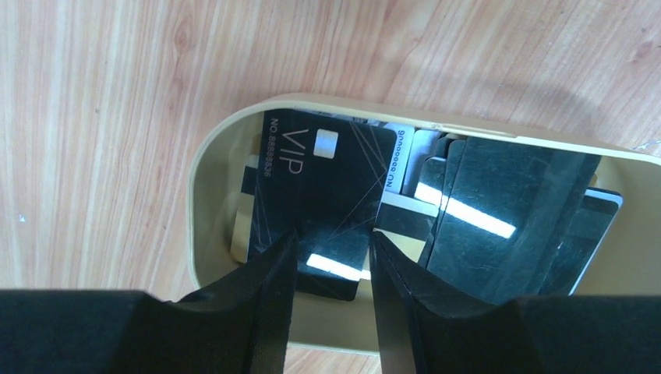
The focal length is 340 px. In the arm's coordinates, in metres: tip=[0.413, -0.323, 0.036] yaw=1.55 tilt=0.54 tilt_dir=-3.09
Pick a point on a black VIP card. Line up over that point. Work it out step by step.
Black VIP card: pixel (324, 153)
Going straight down, the gripper lands at: (334, 232)
Gap right in the image ≈ -0.004 m
Gap up in the image ≈ 0.036 m
Image right, in the arm's axes = (cos(yaw), sin(yaw)) = (cos(1.55), sin(1.55)) = (0.021, 1.000)
Image up, in the arm's axes = (-sin(yaw), cos(yaw)) = (-1.000, 0.021)
Move = gap right × image right + gap up × image up = -0.004 × (0.021, 1.000) + 0.036 × (-1.000, 0.021) = (-0.036, -0.003) m
Target = tip + move = (0.413, -0.323) + (-0.036, -0.003) = (0.377, -0.326) m
Length of the move = √((-0.036)² + (-0.003)²) = 0.036 m
Already lined up (within 0.02 m)? 0.036 ≥ 0.02, so no
